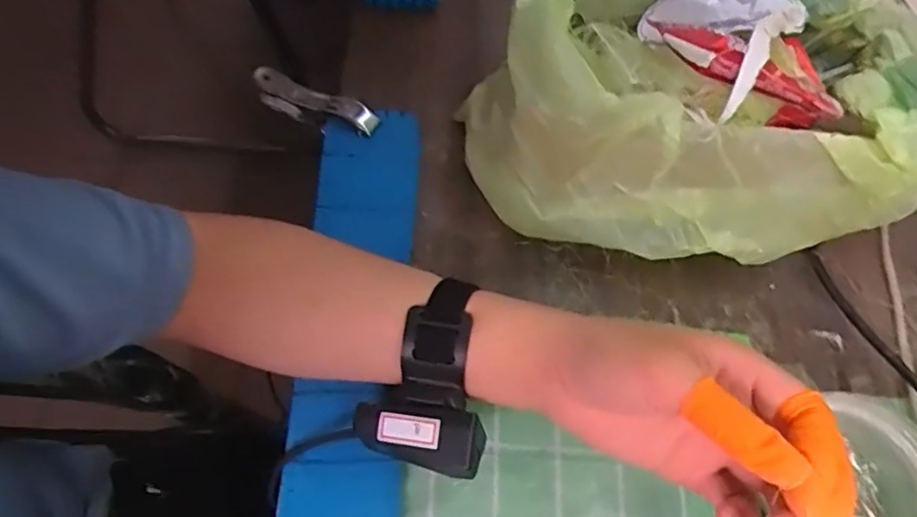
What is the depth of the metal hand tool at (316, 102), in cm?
51.3
